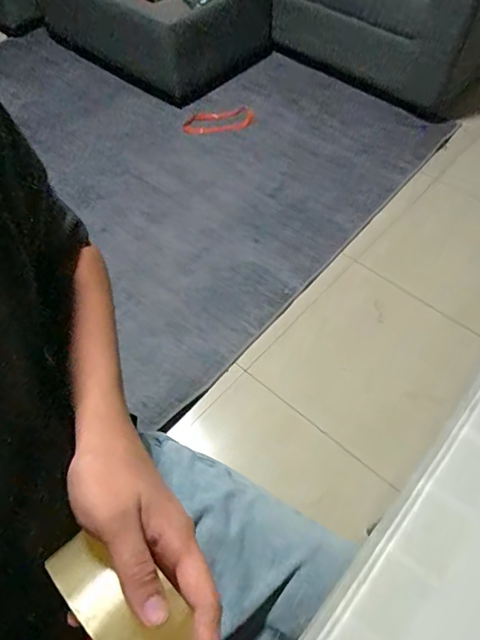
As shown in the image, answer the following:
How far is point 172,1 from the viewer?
5.591 ft

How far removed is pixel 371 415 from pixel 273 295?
0.427m

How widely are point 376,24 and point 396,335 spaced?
3.835 ft

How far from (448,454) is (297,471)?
77.5 cm

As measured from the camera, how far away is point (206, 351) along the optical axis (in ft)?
4.059

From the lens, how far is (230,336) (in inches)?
50.24

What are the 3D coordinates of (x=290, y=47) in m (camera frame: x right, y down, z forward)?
(0.206, -1.118, 1.967)

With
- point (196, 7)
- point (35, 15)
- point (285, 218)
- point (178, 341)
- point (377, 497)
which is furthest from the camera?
point (35, 15)

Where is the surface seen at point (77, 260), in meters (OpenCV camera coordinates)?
(-0.149, -0.055, 0.442)

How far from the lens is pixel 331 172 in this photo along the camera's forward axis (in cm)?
166.0

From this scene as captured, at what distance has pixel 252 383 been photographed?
1214 mm

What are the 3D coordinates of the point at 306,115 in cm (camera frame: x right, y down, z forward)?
(24.8, -75.8, 178.4)

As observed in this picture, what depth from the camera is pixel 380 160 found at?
1.696 m

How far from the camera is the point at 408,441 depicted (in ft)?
3.636

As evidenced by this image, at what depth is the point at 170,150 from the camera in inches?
66.49

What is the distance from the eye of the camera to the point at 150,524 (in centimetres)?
28.2

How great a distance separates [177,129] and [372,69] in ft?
2.583

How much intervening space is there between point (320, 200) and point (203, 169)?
1.329 feet

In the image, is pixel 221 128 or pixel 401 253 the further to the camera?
pixel 401 253

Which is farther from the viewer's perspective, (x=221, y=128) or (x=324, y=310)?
(x=221, y=128)

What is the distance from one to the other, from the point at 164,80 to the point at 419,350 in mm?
1402

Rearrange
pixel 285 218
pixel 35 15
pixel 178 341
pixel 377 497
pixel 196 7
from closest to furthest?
1. pixel 377 497
2. pixel 178 341
3. pixel 285 218
4. pixel 196 7
5. pixel 35 15

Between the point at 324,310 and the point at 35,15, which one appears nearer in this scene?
the point at 324,310
